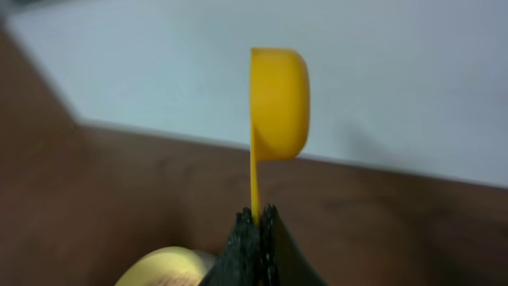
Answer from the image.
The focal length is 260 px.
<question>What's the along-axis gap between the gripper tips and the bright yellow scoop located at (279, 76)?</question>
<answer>4.4 centimeters.</answer>
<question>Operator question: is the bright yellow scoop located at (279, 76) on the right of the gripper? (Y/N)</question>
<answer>Y.</answer>
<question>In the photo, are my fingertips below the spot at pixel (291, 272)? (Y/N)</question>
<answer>N.</answer>
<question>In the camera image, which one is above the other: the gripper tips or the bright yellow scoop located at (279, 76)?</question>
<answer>The bright yellow scoop located at (279, 76).</answer>
